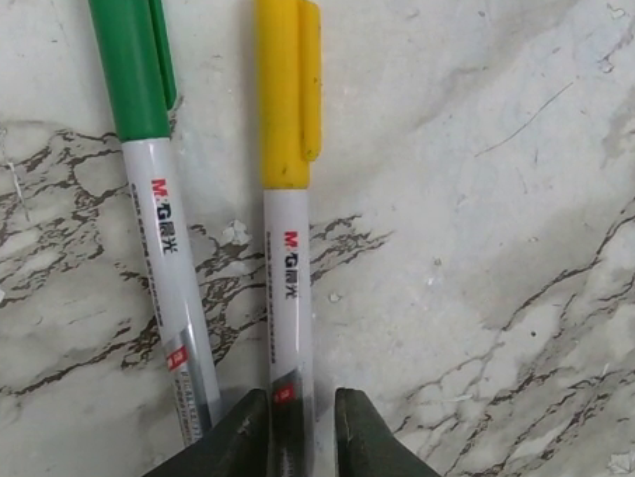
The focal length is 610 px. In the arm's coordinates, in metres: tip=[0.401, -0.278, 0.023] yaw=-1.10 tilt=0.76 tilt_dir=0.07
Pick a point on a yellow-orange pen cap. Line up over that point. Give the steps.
Yellow-orange pen cap: pixel (288, 13)
Going straight down, the gripper lands at: (302, 401)
Offset right in the image ~ -0.004 m
Offset up in the image ~ 0.086 m
Image right, in the arm's axes = (cos(yaw), sin(yaw)) = (cos(-1.10), sin(-1.10)) = (0.454, -0.891)
Image up, in the arm's axes = (-sin(yaw), cos(yaw)) = (0.891, 0.454)
Move = offset right * image right + offset up * image up = -0.004 * (0.454, -0.891) + 0.086 * (0.891, 0.454) = (0.075, 0.043) m
Goal = tip + move = (0.401, -0.278) + (0.075, 0.043) = (0.476, -0.235) m
Distance to move = sqrt(0.075**2 + 0.043**2) = 0.086 m
Lined up before the move (within 0.02 m)? 0.086 >= 0.02, so no
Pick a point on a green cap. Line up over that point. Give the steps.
Green cap: pixel (146, 101)
Going straight down, the gripper lands at: (302, 401)
Offset right in the image ~ -0.033 m
Offset up in the image ~ 0.067 m
Image right, in the arm's axes = (cos(yaw), sin(yaw)) = (cos(-1.10), sin(-1.10)) = (0.454, -0.891)
Image up, in the arm's axes = (-sin(yaw), cos(yaw)) = (0.891, 0.454)
Move = offset right * image right + offset up * image up = -0.033 * (0.454, -0.891) + 0.067 * (0.891, 0.454) = (0.045, 0.060) m
Goal = tip + move = (0.401, -0.278) + (0.045, 0.060) = (0.446, -0.218) m
Distance to move = sqrt(0.045**2 + 0.060**2) = 0.075 m
Lined up before the move (within 0.02 m)? 0.075 >= 0.02, so no
